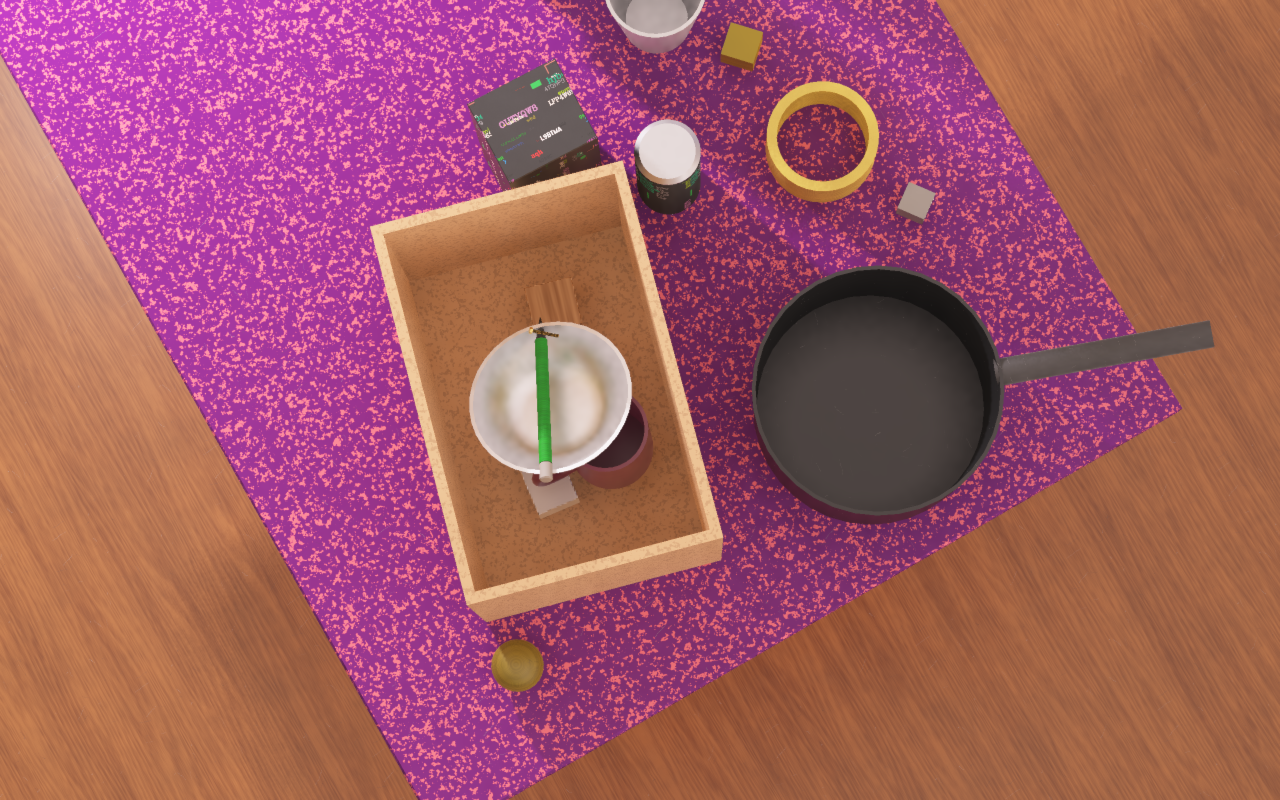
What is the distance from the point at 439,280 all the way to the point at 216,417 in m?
0.218

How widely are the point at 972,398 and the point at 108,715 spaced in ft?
3.824

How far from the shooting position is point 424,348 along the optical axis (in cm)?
255.6

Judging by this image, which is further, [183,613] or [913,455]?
[183,613]

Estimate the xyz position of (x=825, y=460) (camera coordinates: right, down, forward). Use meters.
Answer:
(0.153, 0.050, 2.570)

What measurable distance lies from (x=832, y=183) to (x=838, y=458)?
0.227 metres

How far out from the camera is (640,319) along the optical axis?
2.589 meters

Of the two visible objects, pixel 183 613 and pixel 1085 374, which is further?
pixel 183 613

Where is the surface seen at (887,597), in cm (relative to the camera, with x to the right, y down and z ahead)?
(26.3, 21.0, 331.0)

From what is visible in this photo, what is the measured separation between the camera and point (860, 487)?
2.567m

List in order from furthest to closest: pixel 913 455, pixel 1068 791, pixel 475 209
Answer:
pixel 1068 791
pixel 913 455
pixel 475 209

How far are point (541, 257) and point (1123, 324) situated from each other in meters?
0.488

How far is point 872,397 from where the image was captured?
8.453 feet

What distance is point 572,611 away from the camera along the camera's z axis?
8.406ft

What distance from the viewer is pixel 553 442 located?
2463 mm

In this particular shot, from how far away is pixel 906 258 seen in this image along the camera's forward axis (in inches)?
102.17

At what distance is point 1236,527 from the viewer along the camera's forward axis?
10.868 ft
